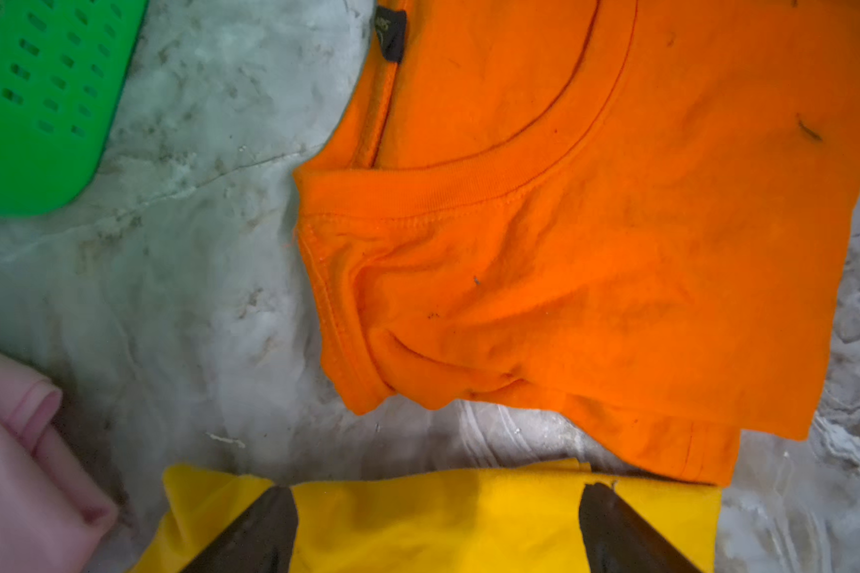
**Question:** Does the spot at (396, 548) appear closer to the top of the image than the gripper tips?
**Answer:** no

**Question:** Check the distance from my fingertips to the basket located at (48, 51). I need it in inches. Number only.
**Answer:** 7.3

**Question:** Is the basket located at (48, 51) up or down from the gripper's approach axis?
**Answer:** up

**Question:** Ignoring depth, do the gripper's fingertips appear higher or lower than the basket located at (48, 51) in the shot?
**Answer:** lower

